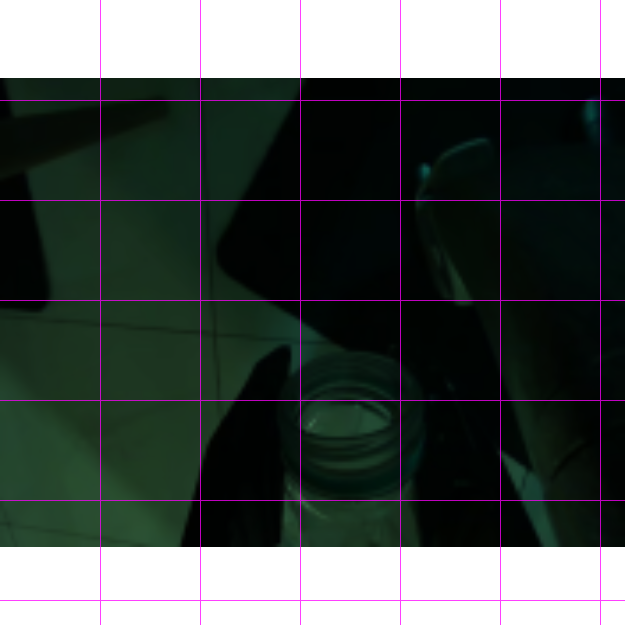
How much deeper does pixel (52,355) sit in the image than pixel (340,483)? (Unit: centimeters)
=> The distance from the camera to pixel (52,355) exceeds that to pixel (340,483) by 73.1 cm.
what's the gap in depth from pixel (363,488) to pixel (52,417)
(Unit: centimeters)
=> The range offset of pixel (52,417) beyond pixel (363,488) is 77.9 cm.
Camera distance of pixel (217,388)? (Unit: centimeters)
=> Pixel (217,388) sits 76.7 cm from the camera.
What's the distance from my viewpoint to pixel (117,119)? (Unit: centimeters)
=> Measured from the camera, pixel (117,119) is 42.5 cm away.
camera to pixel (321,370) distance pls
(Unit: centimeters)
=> Judging by eye, pixel (321,370) is 8.8 cm from the camera.
